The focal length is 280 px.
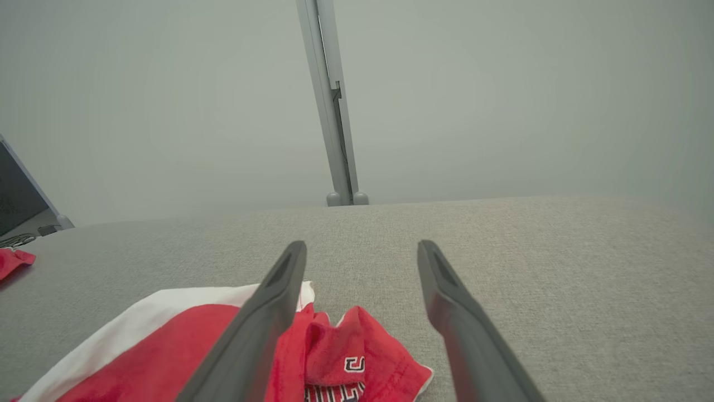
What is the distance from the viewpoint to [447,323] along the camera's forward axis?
0.077m

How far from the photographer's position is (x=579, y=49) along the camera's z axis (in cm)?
49.1

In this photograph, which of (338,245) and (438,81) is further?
(438,81)

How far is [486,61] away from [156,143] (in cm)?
81.8

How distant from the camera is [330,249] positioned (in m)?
0.304

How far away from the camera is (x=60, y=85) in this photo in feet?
2.186

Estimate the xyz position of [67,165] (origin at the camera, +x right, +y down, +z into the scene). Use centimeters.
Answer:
(-87.2, -17.3, 80.1)

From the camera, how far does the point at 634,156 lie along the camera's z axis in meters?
0.577

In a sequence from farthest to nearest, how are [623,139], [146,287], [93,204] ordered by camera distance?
[93,204]
[623,139]
[146,287]

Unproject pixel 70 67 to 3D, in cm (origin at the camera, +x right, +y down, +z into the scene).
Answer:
(-70.3, -38.2, 64.1)

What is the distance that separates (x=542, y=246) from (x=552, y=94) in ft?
1.445

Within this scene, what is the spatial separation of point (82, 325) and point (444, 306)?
1.102ft

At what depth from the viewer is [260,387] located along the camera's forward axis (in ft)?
0.214

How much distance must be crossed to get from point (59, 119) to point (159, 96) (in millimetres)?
342

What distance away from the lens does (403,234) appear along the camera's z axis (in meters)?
0.316

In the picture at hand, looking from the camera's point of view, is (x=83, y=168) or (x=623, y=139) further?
(x=83, y=168)

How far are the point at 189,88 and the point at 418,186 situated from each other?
0.593 meters

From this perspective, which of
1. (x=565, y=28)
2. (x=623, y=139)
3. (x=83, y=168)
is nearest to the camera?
(x=565, y=28)

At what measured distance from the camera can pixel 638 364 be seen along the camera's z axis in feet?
0.534

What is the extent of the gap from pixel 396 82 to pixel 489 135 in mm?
233

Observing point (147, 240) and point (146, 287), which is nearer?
point (146, 287)

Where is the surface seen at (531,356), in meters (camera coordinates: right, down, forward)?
(0.114, 0.087, 0.177)

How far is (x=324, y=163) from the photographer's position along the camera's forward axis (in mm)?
703
